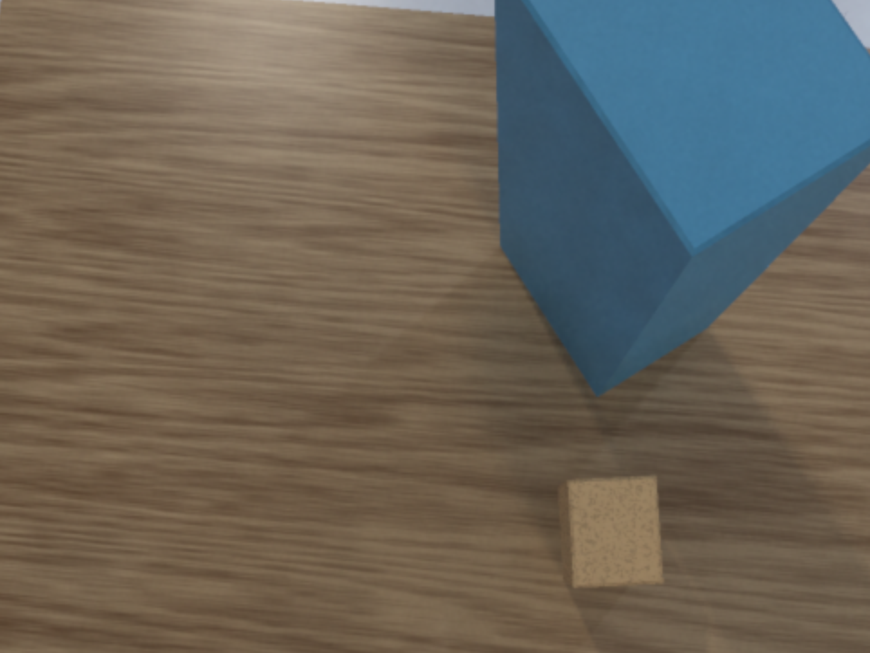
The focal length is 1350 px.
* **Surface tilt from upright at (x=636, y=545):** 90 deg
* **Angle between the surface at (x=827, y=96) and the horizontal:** 0 deg
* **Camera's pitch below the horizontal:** 81 deg
